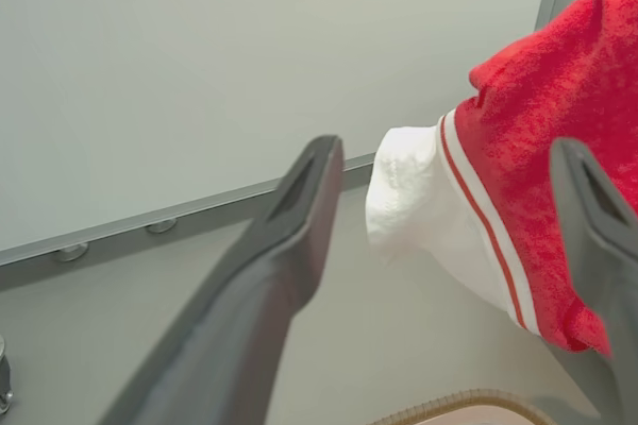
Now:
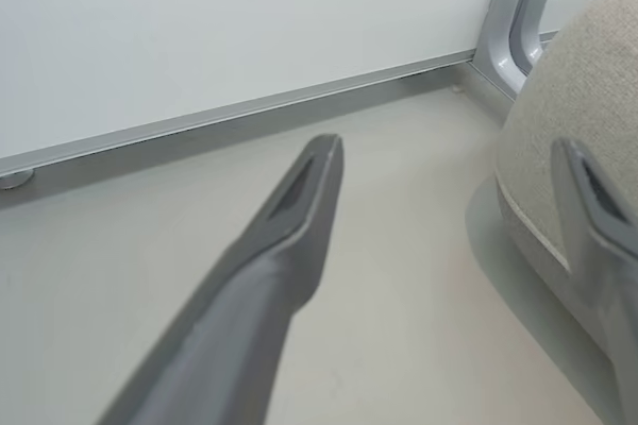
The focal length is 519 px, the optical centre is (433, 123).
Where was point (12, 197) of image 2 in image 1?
[161, 238]
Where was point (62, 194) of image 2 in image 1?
[195, 237]
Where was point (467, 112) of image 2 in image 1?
hidden
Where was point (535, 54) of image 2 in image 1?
hidden
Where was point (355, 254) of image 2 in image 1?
[409, 283]
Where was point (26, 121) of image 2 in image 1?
[177, 183]
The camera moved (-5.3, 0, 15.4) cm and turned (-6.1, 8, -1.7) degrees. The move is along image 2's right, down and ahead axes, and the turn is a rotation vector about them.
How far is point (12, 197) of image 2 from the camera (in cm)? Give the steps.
In image 1: (161, 238)
Lens distortion: too large to triangulate
Depth by eye ≈ 49.2 cm
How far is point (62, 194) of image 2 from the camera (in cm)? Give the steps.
In image 1: (195, 237)
Lens distortion: too large to triangulate
Depth by eye ≈ 50.5 cm
